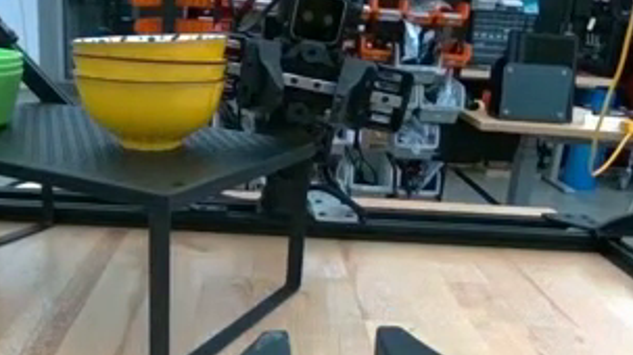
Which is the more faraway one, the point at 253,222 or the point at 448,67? Probably the point at 448,67.
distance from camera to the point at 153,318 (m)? The point at 153,318 sits about 0.42m away.
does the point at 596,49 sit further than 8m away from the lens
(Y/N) N
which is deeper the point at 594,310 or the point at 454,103 The point at 454,103 is more distant.
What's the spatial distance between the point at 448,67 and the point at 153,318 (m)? Roughly 2.08m in a straight line.
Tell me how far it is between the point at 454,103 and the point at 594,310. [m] Looks like 1.78m.
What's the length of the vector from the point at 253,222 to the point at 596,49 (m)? Straight line: 4.01m.
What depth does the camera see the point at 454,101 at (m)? Around 2.36m.
